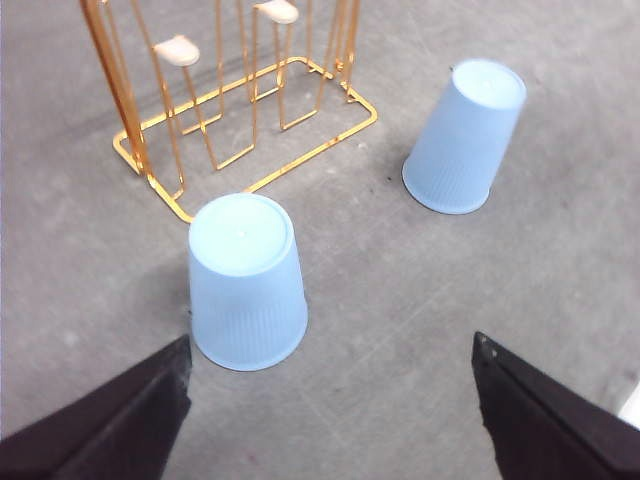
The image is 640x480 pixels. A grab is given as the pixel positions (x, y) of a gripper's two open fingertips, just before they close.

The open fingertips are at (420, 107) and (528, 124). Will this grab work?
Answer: Yes

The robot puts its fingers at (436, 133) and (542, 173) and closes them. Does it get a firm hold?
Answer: No

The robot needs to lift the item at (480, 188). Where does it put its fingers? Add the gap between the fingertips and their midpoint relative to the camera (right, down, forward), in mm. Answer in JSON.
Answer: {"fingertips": [[423, 103], [523, 140]], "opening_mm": 84, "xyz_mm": [113, -95, 367]}

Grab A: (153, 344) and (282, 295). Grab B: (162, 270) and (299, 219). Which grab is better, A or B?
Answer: B

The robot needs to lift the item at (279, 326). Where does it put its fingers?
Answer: [[173, 284], [311, 262]]

